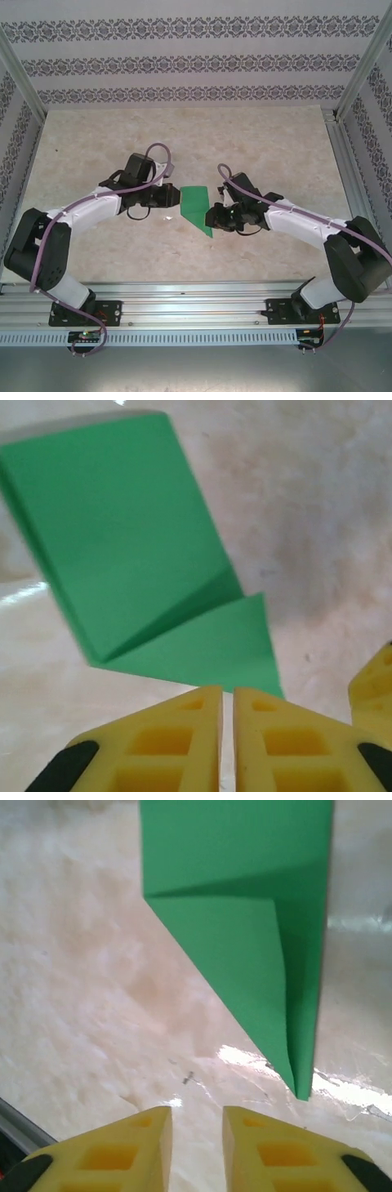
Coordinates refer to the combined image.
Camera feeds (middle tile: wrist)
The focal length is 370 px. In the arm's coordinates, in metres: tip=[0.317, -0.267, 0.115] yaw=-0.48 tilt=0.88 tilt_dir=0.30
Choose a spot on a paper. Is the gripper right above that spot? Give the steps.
Paper: pixel (137, 547)
Spot straight below the gripper: (84, 662)
Offset right in the image ≈ 0.024 m
Offset up in the image ≈ 0.056 m
Image right, in the arm's axes = (cos(yaw), sin(yaw)) = (cos(-0.48), sin(-0.48)) = (0.887, -0.462)
Image up, in the arm's axes = (-sin(yaw), cos(yaw)) = (0.462, 0.887)
Move = offset right · image right + offset up · image up = 0.024 · (0.887, -0.462) + 0.056 · (0.462, 0.887) = (0.047, 0.039) m
Goal = tip + move = (0.317, -0.267) + (0.047, 0.039) = (0.364, -0.228) m
Distance to move = √(0.047² + 0.039²) = 0.061 m
Lined up (within 0.02 m)? 0.061 ≥ 0.02, so no
